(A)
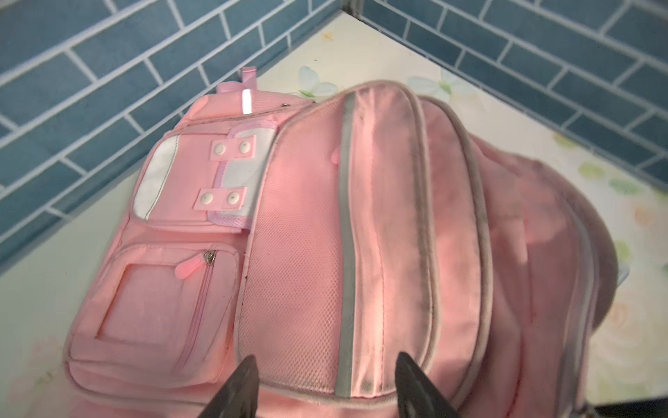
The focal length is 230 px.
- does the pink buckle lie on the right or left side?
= left
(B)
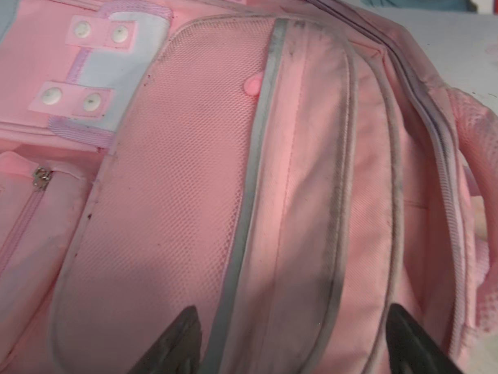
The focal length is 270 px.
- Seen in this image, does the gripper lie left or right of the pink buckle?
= right
